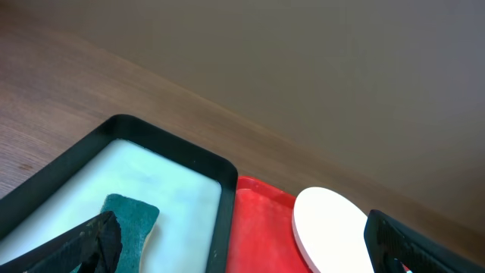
[request] Would a small move of the gripper to the camera's left take it farther from the green sponge at 137,214? Return JSON.
[reply] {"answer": "no"}
[request] A gripper heading camera-left to come level with the green sponge at 137,214 halts here. Which error is this, stopped short or overshot? Return JSON.
[reply] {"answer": "stopped short"}
